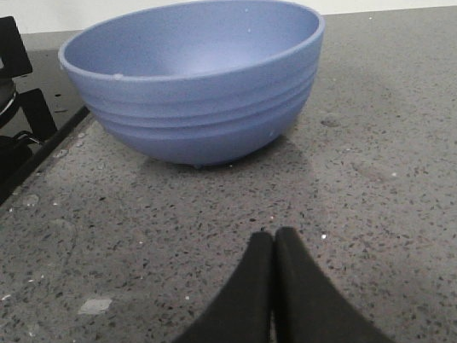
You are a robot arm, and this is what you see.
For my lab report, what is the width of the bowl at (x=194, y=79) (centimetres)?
Edge to edge, the bowl at (x=194, y=79) spans 11.7 centimetres.
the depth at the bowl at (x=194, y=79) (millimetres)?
Seen from the camera, the bowl at (x=194, y=79) lies at a depth of 181 millimetres.
